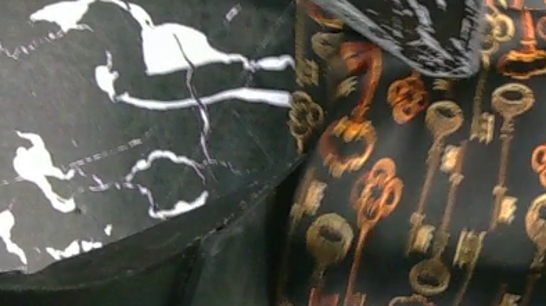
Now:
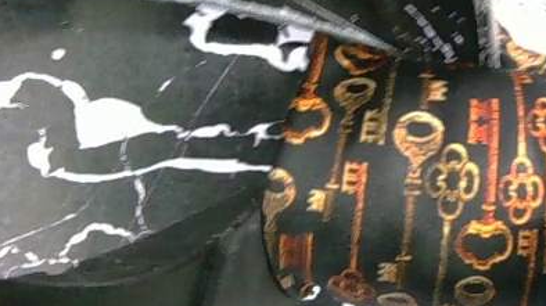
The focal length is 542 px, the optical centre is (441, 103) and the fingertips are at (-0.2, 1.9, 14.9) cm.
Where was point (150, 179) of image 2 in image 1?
[215, 108]
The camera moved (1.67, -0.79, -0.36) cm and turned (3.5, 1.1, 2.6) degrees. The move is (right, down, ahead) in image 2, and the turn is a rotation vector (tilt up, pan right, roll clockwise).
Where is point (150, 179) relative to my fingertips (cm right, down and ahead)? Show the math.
Same point in image 1: (215, 108)
Lens distortion: small
With the camera's turn undone = (215, 108) rotated by (-3.5, -1.1, -2.6) degrees = (203, 152)
Disparity in x = 203 − 150 = 53 px
Pixels from centre = 203 − 441 = -238 px
Depth = (focal length × move right − pixels from centre × move ahead) ÷ disparity = (542 × 1.67 − (-238) × (-0.36)) ÷ 53 = (905.14 − 85.68) ÷ 53 = 819.46 ÷ 53 = 15.5 cm
Right of the camera = (x − centre x) × depth ÷ focal length = (150 − 441) × 15.5 ÷ 542 = -8.3 cm
Down from the camera = (y − centre y) × depth ÷ focal length = (179 − 103) × 15.5 ÷ 542 = 2.2 cm
Offset = (right, down, depth) − fingertips = (-8.3, 2.2, 15.5) − (-0.2, 1.9, 14.9) = (-8.1, 0.3, 0.6) cm
Between the fingers? no
